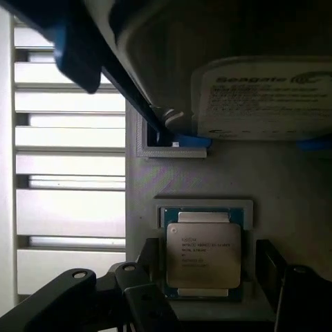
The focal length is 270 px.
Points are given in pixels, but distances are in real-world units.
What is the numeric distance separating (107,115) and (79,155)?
0.032m

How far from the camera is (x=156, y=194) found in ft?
0.544

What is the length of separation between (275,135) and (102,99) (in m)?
0.107

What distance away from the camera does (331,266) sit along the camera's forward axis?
156mm

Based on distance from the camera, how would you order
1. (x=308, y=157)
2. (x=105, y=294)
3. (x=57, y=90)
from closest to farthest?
(x=105, y=294) → (x=308, y=157) → (x=57, y=90)

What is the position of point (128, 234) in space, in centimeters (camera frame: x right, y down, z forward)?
(-2.3, 4.2, 16.9)

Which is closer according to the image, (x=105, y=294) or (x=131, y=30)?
(x=131, y=30)

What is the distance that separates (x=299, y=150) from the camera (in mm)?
156

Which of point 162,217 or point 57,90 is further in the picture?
point 57,90

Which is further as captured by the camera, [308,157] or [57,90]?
[57,90]

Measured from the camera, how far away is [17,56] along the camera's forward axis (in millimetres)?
181

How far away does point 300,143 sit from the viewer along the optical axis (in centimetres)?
15.4

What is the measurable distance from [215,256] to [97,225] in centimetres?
7.7

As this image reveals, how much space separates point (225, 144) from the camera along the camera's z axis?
161 mm

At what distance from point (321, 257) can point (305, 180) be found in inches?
1.90

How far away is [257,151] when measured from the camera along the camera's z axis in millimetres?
159

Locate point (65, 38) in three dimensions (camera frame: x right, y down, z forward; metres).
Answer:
(-0.013, -0.016, 0.035)

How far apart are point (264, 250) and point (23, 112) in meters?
0.166

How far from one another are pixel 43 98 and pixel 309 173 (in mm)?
172

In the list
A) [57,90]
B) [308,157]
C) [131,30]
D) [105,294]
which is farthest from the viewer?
[57,90]

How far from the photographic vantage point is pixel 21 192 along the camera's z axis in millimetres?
183

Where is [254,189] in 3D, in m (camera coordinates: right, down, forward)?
(0.053, 0.014, 0.160)

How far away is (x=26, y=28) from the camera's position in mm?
178
